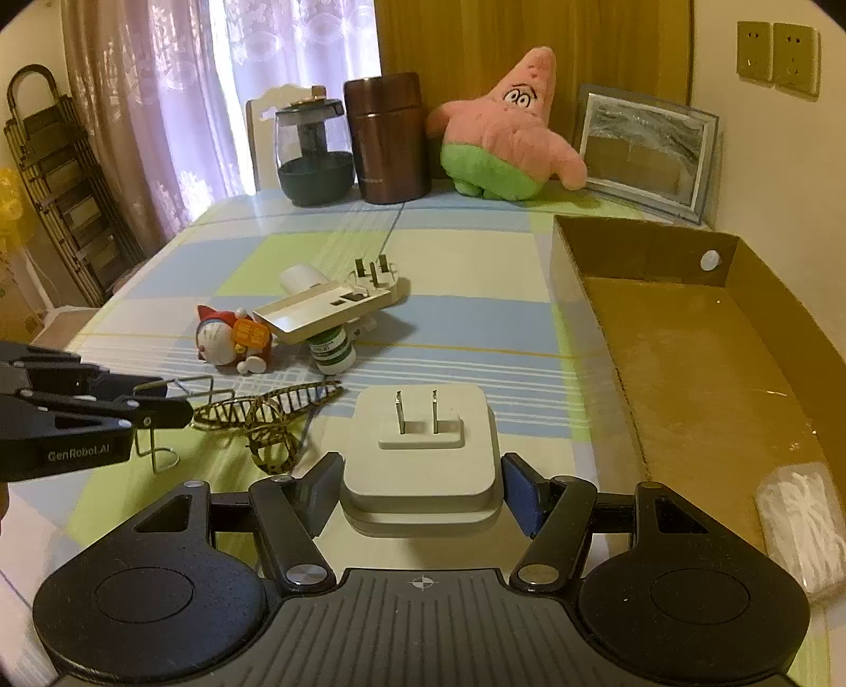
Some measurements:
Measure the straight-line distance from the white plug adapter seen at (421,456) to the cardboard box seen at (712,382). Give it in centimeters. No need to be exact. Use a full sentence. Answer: Going straight from the white plug adapter seen at (421,456) to the cardboard box seen at (712,382) covers 26 centimeters.
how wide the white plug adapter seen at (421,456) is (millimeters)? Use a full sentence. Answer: The width across the white plug adapter seen at (421,456) works out to 51 millimeters.
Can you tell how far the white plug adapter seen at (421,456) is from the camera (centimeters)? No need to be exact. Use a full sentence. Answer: Measured from the camera, the white plug adapter seen at (421,456) is 13 centimeters away.
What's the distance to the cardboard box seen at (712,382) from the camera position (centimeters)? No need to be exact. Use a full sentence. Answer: The cardboard box seen at (712,382) sits 25 centimeters from the camera.
